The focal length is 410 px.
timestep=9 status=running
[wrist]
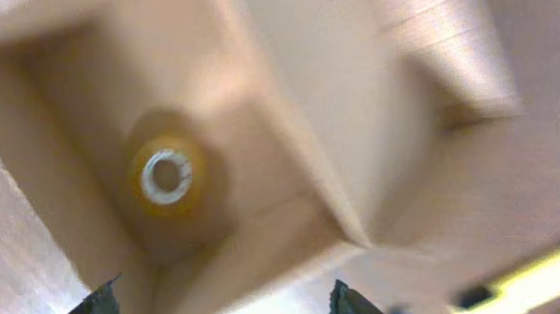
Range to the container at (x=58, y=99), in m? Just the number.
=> 0.267
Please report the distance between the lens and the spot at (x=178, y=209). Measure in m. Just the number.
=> 0.298
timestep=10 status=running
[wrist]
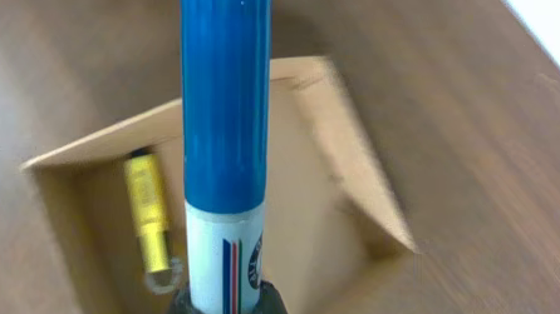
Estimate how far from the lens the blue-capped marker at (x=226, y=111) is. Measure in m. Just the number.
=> 0.066
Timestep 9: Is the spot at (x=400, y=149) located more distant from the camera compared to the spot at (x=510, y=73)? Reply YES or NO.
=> NO
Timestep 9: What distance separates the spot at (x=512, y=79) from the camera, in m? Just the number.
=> 0.326
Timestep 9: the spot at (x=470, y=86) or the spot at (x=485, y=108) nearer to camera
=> spot at (x=470, y=86)
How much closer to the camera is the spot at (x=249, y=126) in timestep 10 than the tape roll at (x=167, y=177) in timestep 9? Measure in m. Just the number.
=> 0.220
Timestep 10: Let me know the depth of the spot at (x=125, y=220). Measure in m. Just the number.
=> 0.382
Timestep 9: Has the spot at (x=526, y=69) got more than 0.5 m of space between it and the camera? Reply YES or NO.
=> NO
